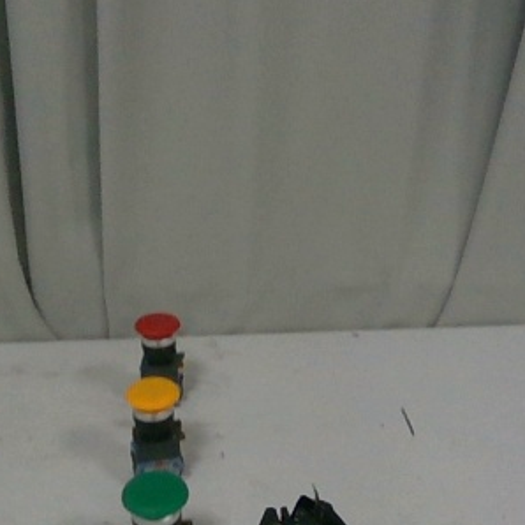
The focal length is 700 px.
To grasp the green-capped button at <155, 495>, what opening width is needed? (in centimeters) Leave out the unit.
3.6
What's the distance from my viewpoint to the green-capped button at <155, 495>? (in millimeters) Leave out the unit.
402
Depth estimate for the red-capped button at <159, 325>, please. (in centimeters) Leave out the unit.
58.2
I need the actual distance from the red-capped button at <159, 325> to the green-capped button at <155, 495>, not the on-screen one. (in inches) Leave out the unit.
8.3
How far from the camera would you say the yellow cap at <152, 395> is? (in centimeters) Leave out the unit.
49.1
